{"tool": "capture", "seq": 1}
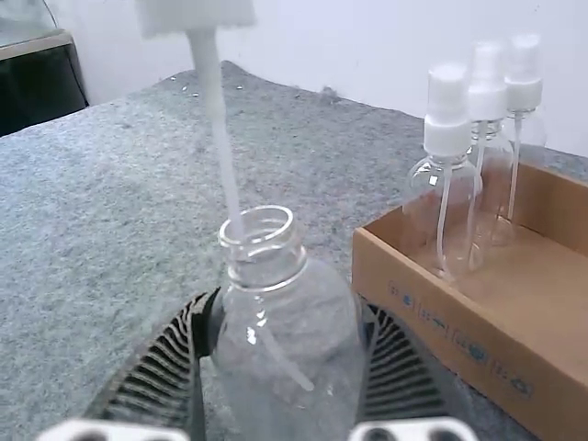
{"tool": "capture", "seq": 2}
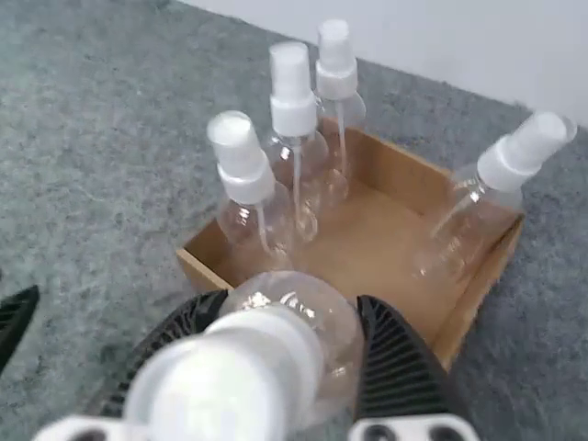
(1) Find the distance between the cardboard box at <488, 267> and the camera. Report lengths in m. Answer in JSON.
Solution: {"answer_m": 0.268}
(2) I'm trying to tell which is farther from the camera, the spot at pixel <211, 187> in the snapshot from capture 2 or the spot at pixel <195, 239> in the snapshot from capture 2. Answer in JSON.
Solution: {"answer": "spot at pixel <211, 187> in the snapshot from capture 2"}
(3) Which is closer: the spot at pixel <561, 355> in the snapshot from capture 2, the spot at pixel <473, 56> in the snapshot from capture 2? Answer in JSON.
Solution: {"answer": "spot at pixel <561, 355> in the snapshot from capture 2"}
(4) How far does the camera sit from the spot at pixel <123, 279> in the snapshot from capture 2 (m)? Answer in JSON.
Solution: {"answer_m": 0.299}
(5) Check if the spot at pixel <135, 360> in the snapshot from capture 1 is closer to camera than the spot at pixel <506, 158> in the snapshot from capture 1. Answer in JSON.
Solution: {"answer": true}
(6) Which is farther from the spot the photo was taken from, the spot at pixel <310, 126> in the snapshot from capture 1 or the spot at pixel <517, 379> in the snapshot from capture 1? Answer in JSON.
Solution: {"answer": "spot at pixel <310, 126> in the snapshot from capture 1"}
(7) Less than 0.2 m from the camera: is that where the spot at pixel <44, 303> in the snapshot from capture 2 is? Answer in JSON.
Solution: {"answer": false}
